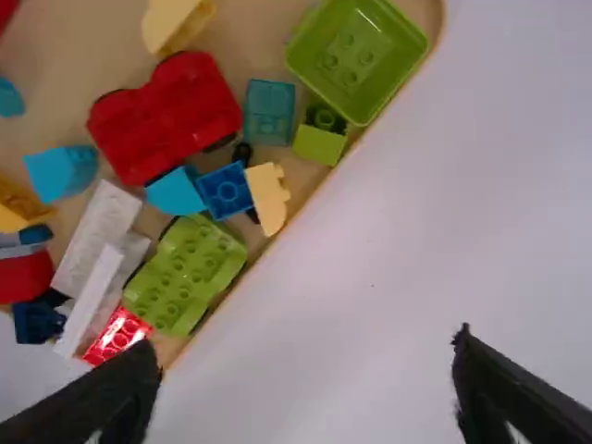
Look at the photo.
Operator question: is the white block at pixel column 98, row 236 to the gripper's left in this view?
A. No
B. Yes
B. Yes
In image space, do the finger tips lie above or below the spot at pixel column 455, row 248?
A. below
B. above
A. below
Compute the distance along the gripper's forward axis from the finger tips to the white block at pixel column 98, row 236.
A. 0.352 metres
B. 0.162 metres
B. 0.162 metres
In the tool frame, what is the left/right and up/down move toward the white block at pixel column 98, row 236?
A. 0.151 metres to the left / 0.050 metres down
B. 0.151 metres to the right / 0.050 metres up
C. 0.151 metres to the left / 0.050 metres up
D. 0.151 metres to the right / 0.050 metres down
A. 0.151 metres to the left / 0.050 metres down
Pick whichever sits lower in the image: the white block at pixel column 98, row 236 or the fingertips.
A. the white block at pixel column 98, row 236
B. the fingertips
B. the fingertips
